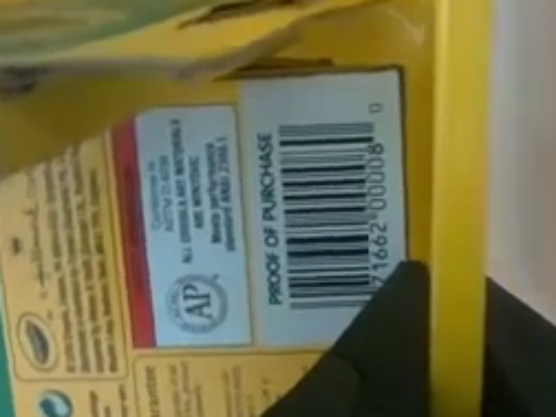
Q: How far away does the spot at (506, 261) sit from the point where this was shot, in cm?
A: 29.9 centimeters.
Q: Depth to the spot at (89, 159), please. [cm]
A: 15.8 centimeters.
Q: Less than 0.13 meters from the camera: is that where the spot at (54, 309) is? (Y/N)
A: N.
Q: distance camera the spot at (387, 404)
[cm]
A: 6.3 centimeters.
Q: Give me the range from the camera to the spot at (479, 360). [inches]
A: 2.8 inches.
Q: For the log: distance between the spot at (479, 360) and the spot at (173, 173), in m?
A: 0.095 meters.
